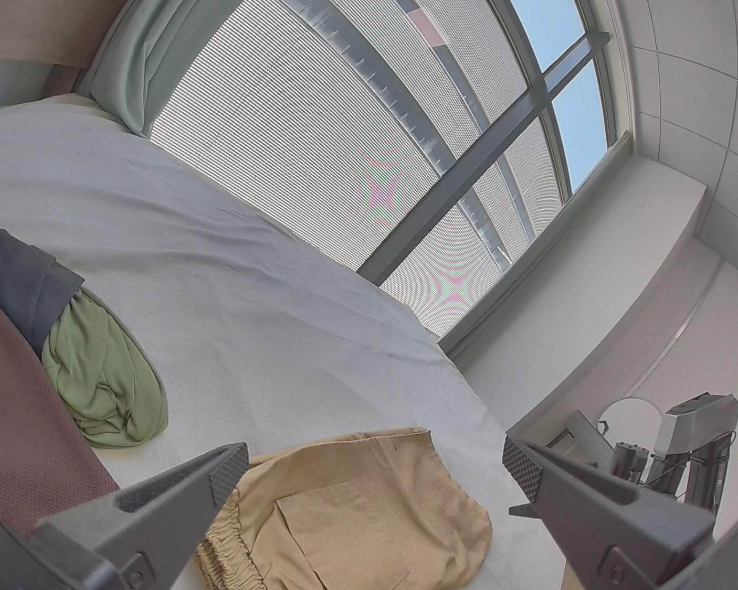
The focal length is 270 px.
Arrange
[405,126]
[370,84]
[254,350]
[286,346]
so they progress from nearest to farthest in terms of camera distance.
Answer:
[254,350] → [286,346] → [370,84] → [405,126]

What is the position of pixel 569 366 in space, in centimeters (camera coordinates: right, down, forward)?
(145.0, 50.0, 165.0)

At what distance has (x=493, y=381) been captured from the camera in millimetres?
1947

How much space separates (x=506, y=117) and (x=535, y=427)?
7.929ft

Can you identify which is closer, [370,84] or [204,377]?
[204,377]

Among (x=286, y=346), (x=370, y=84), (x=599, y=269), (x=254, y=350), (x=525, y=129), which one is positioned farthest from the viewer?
(x=599, y=269)

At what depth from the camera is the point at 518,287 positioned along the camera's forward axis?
6.640ft

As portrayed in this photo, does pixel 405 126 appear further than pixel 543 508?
Yes

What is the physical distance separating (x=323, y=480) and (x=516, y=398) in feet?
6.597

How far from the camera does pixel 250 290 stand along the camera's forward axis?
1.654 feet

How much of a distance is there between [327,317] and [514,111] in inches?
66.01

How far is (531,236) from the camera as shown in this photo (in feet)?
6.696

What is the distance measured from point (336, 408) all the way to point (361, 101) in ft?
4.009

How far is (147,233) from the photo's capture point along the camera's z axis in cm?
37.4

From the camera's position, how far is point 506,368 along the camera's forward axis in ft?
6.318

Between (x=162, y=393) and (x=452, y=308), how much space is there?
2037mm

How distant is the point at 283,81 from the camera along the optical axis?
0.869 m

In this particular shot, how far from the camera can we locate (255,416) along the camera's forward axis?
0.948 ft

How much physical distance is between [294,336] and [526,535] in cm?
70.9

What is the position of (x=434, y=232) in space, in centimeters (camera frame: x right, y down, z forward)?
(39.0, -37.9, 159.5)

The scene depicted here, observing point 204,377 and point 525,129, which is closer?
point 204,377

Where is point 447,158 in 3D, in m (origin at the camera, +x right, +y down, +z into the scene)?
(0.447, -0.788, 1.444)

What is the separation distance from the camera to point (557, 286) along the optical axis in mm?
1884
